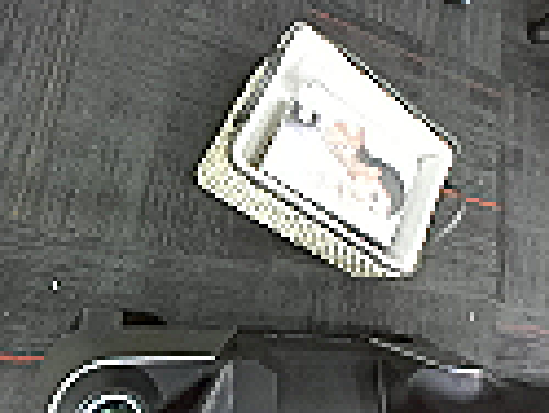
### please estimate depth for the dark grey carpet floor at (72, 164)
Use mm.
647 mm

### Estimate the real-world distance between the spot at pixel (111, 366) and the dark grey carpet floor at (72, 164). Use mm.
383 mm

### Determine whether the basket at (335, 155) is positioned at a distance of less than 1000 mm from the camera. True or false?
true

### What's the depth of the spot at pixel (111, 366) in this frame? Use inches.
15.2 in

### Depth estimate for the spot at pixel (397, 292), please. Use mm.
874 mm

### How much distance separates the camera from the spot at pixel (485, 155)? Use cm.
105.4 cm

